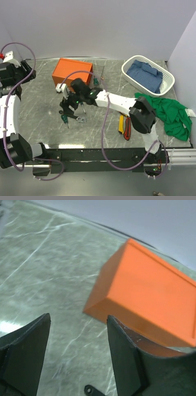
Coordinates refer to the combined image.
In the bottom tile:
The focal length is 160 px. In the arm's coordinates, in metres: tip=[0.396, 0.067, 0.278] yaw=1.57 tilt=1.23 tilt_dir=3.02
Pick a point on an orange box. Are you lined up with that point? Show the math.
Orange box: at (150, 302)
Where the gripper would land, going straight down: (45, 339)
Gap right in the image ≈ 0.193 m
Gap up in the image ≈ 0.072 m
Image right, in the arm's axes = (cos(yaw), sin(yaw)) = (cos(1.57), sin(1.57)) = (0.001, 1.000)
Image up, in the arm's axes = (-sin(yaw), cos(yaw)) = (-1.000, 0.001)
Move = gap right * image right + gap up * image up = 0.193 * (0.001, 1.000) + 0.072 * (-1.000, 0.001) = (-0.072, 0.193) m
New position = tip + move = (0.396, 0.067) + (-0.072, 0.193) = (0.324, 0.260) m
Length of the move = sqrt((-0.072)^2 + 0.193^2) = 0.206 m
Lined up (within 0.02 m)? 0.206 >= 0.02, so no
